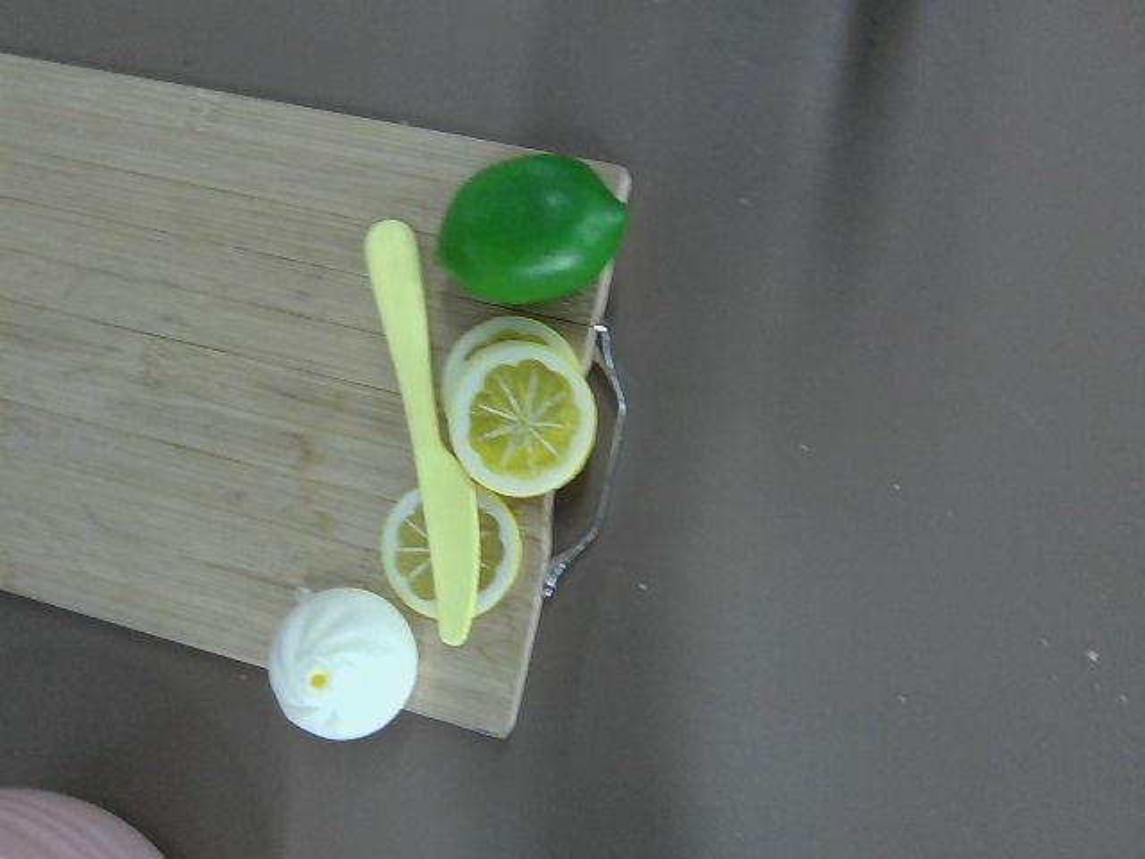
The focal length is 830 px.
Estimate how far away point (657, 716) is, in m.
0.351
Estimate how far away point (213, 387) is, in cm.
35.8
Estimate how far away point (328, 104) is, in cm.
36.3
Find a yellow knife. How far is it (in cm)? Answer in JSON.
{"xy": [390, 246], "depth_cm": 33.6}
